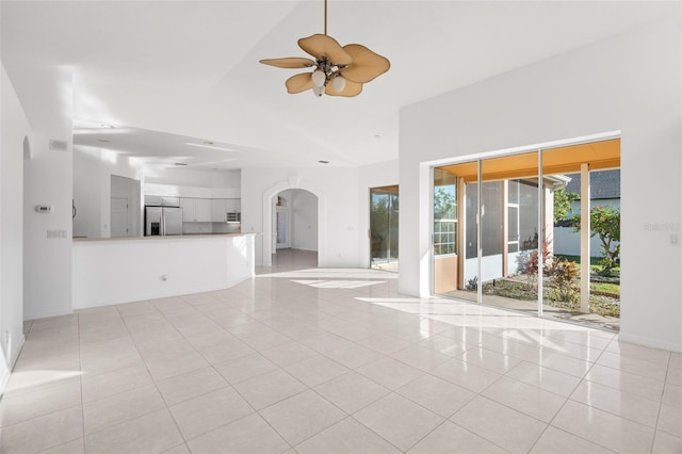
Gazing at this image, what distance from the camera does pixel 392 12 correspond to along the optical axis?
368cm

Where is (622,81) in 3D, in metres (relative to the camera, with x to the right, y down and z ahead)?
(3.05, -1.57, 3.63)

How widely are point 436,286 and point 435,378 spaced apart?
332cm

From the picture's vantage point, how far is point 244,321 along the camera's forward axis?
4375 mm

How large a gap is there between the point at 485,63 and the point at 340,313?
389 cm

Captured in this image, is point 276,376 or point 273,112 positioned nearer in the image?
point 276,376

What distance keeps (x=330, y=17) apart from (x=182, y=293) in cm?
488

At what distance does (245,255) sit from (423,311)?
4.29 m

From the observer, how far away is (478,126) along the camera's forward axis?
192 inches

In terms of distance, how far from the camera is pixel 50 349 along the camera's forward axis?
134 inches

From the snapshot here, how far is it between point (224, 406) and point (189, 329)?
6.43ft

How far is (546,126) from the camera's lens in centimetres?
420

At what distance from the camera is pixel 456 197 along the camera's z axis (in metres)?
5.86

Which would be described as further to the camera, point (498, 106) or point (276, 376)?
point (498, 106)

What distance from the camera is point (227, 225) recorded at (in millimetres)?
11219

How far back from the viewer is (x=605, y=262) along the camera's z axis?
4375mm

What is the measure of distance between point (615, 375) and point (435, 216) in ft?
11.4

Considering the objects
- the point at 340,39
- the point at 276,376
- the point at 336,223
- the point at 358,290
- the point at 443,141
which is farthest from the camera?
the point at 336,223

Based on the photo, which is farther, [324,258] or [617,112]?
[324,258]

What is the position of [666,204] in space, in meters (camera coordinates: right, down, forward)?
(3.28, -0.23, 3.39)

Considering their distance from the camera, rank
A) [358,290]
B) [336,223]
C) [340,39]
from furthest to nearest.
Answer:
[336,223] → [358,290] → [340,39]

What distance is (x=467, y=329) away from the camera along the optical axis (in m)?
4.07

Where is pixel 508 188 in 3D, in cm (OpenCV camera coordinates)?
(261, -61, 523)
